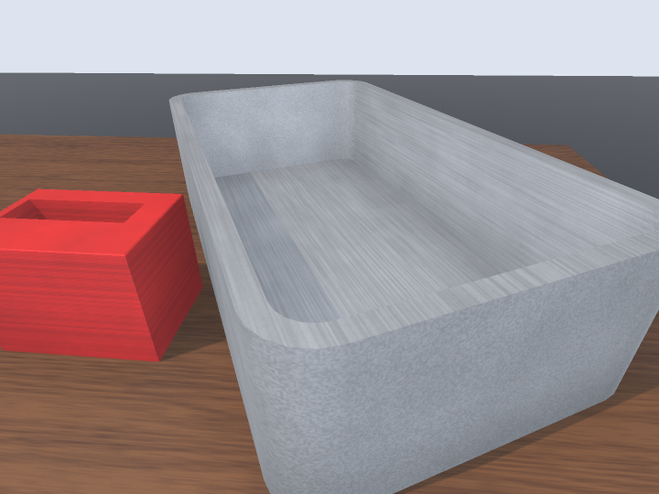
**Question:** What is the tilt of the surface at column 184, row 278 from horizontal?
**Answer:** 90 deg

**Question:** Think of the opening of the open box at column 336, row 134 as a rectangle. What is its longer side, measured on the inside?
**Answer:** 29.2 centimetres

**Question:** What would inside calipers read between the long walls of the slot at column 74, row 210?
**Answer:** 2.1 centimetres

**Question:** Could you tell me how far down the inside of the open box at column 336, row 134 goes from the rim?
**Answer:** 7.3 centimetres

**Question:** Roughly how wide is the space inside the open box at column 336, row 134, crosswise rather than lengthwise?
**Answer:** 15.2 centimetres

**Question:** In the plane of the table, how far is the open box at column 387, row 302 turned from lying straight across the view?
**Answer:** 68 deg

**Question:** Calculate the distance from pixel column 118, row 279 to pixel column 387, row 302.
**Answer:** 13.2 centimetres

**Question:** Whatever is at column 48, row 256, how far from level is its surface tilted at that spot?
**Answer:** 88 deg

